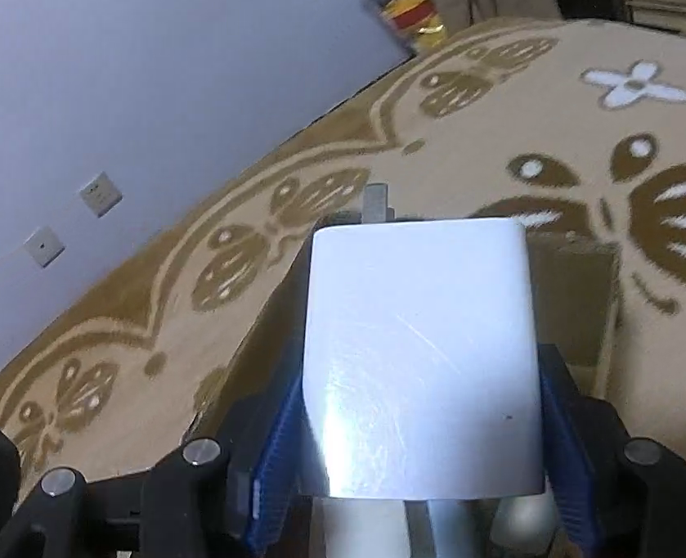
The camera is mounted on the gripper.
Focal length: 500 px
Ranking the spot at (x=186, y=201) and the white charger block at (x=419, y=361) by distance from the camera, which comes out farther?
The spot at (x=186, y=201) is the farther one.
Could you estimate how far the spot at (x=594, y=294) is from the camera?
It's roughly 195 millimetres from the lens.
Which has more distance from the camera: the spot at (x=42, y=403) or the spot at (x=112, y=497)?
That's the spot at (x=42, y=403).
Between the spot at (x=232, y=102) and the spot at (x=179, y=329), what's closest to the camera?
The spot at (x=179, y=329), I think.
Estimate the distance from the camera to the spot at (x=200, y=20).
Somewhere near 1051 millimetres.
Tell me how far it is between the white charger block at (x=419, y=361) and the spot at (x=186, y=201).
Best guess: 1246 millimetres.
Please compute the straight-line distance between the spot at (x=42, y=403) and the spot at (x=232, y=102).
Straight line: 939 millimetres.
